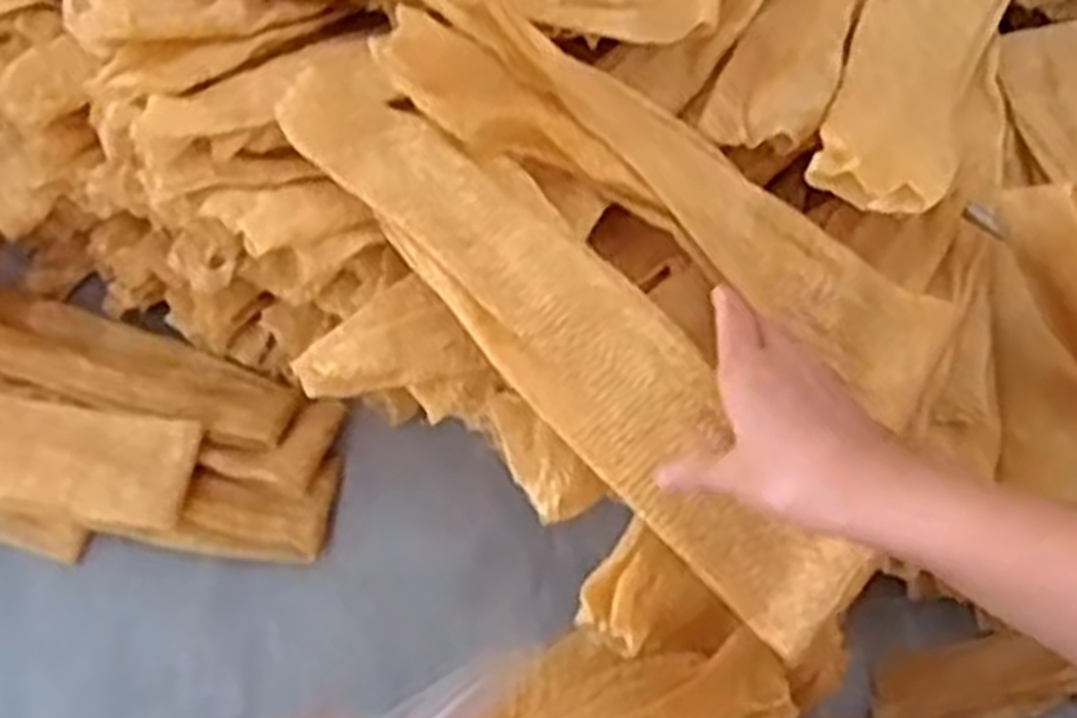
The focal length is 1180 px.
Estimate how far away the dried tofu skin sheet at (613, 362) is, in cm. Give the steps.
Endpoints: (306, 71), (841, 606)
True size ≈ 39.4 cm
Size in the image = sqrt((841 - 306)^2 + (606 - 71)^2) = 757 px
Depth = focal length * true size / size in the image = 1180 * 39.4 / 757 = 61.4 cm
